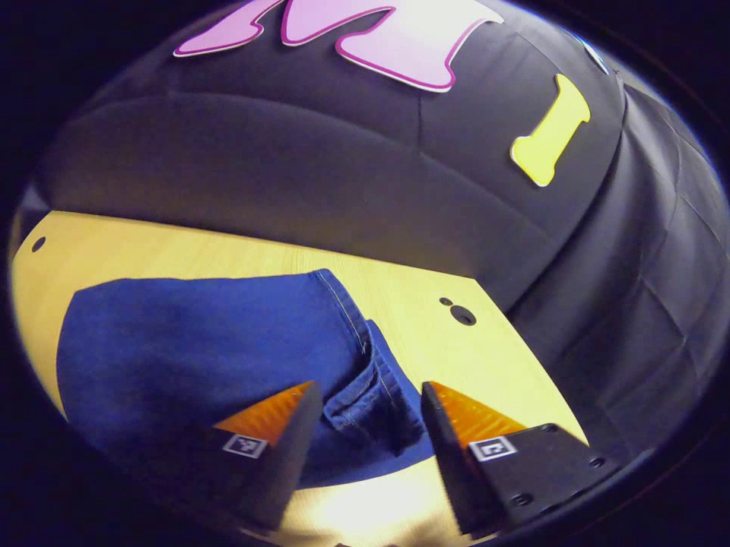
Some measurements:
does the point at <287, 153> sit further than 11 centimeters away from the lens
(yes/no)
Yes.
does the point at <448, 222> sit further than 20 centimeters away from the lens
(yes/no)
Yes.
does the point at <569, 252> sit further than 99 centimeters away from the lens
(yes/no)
No.
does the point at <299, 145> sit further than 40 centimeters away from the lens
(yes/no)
No.
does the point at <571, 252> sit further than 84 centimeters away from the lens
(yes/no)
No.
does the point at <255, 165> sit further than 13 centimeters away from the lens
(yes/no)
Yes.
